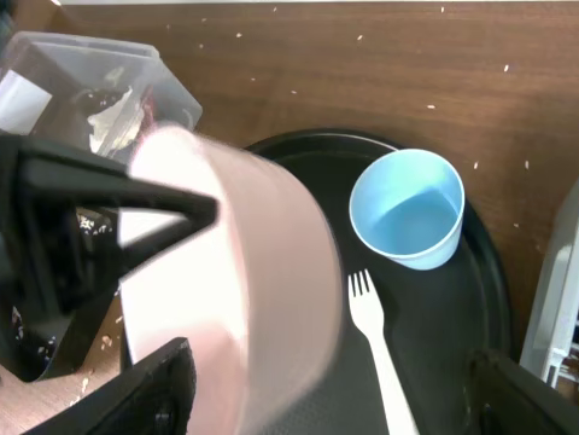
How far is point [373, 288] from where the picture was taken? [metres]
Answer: 0.322m.
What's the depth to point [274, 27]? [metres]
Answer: 0.514m.
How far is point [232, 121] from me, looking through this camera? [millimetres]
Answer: 483mm.
